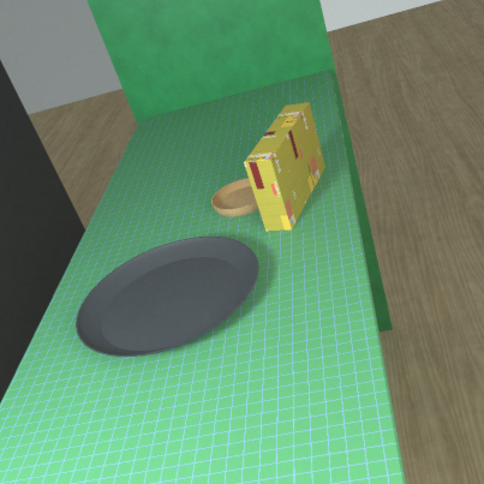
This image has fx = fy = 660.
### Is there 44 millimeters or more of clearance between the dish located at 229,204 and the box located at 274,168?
nope

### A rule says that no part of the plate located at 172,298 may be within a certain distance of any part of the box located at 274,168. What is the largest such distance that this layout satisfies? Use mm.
61 millimeters

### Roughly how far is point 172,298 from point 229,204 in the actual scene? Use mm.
267 millimeters

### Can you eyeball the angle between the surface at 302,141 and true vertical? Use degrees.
0 degrees

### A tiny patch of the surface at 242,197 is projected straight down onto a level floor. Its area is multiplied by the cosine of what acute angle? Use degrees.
1 degree

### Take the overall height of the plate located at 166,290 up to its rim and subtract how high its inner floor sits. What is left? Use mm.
19 millimeters

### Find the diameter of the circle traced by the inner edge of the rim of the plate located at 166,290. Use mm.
273 millimeters

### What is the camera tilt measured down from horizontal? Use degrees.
29 degrees

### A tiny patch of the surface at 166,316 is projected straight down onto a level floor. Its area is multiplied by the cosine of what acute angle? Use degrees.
0 degrees

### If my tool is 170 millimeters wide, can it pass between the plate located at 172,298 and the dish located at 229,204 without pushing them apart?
nope

